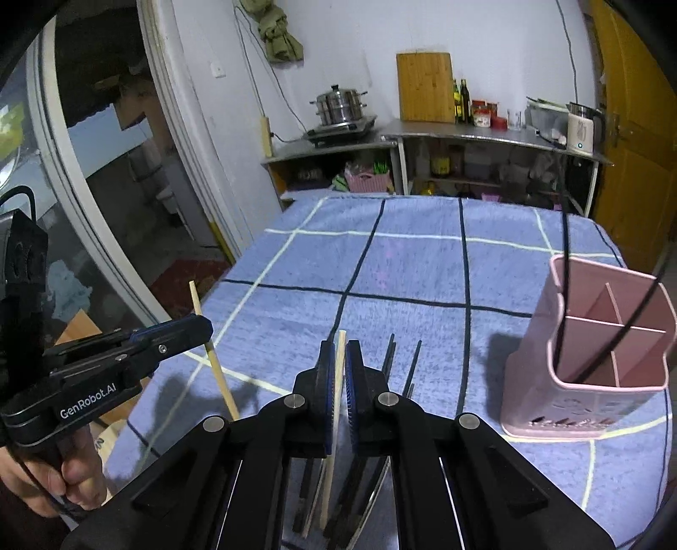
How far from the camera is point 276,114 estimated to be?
1264mm

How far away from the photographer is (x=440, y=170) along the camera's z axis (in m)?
1.289

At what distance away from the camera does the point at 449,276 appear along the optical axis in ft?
1.109

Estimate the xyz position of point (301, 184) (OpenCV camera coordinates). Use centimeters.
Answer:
(-20.1, -57.9, 141.8)

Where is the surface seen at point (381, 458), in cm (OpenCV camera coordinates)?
(4.1, 15.8, 19.7)

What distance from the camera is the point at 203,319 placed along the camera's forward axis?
0.146 meters

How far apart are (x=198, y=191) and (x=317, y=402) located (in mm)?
1430

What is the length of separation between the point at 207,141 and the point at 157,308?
78.8 centimetres

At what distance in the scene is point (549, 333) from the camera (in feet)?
0.426

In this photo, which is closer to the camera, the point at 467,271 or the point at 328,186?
the point at 467,271

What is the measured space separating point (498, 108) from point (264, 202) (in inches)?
57.05

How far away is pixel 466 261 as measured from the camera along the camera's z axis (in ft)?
1.154

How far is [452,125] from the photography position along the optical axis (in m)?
1.061

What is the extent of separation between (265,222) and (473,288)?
1307 millimetres

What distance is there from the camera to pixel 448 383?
0.235 metres

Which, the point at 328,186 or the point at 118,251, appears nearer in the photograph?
the point at 118,251

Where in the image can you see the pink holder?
[593, 351]

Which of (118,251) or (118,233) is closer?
(118,251)
